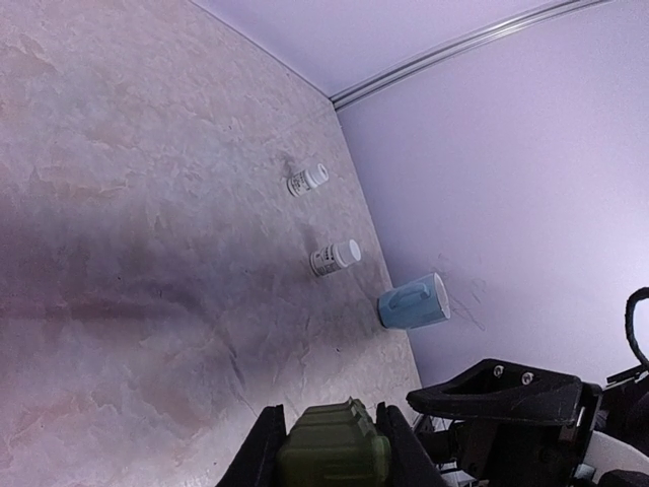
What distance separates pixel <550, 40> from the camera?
About 63.0 cm.
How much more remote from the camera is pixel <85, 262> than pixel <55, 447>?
Pixel <85, 262> is 6.4 cm farther back.
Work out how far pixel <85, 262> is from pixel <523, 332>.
Looks like 76.7 cm.
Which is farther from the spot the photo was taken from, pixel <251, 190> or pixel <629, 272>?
Pixel <629, 272> is further.
